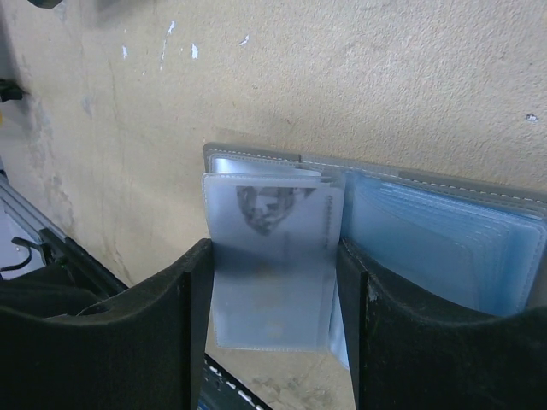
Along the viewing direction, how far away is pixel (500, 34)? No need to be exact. ~4 inches
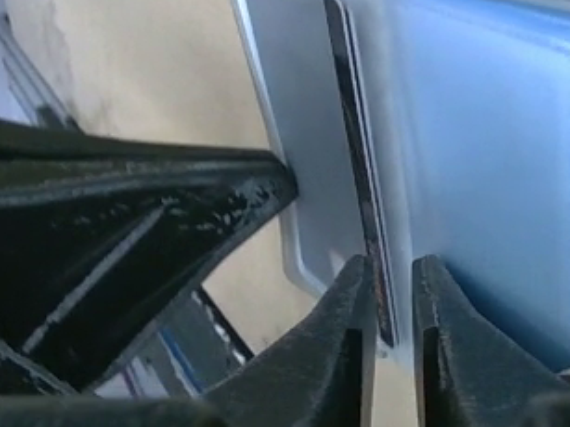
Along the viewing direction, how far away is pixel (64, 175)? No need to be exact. ~7 inches
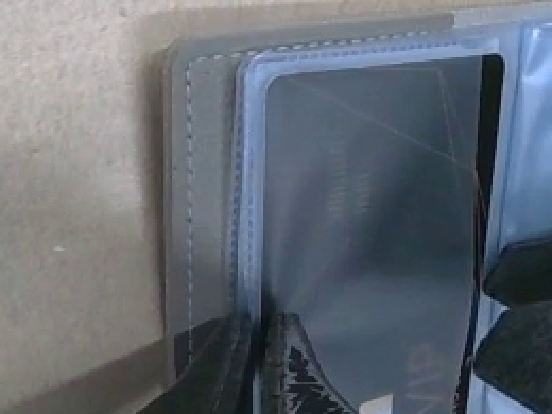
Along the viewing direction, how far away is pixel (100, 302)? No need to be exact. ~6 inches
